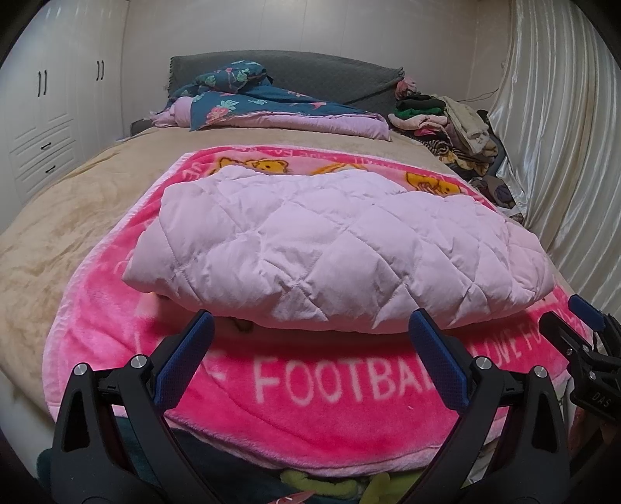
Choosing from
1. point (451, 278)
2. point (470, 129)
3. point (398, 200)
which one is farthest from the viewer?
point (470, 129)

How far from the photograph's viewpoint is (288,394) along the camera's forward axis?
19.3 centimetres

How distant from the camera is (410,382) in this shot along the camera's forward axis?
8.29 inches

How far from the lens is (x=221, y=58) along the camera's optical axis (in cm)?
149.5

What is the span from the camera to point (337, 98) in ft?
5.837

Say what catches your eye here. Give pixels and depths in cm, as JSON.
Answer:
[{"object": "bright pink blanket", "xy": [322, 391], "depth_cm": 19.9}, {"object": "pale pink quilted garment", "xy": [334, 252], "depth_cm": 20.6}]

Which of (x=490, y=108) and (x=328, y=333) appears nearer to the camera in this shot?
(x=328, y=333)

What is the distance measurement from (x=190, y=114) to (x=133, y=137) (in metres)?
0.391

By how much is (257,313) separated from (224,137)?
103.9 cm

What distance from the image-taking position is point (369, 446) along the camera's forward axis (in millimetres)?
154

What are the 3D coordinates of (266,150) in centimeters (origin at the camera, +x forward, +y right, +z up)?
(72.4, -14.3, 31.2)

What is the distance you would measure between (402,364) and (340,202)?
0.643 ft

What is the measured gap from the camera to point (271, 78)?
164.3 centimetres

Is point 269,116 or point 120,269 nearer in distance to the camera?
point 120,269

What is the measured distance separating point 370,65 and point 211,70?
143.1 cm

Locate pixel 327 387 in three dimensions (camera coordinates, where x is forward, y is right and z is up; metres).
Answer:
(0.204, 0.017, -0.139)

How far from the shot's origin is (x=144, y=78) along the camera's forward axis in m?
1.527

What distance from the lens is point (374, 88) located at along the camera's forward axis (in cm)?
174.0
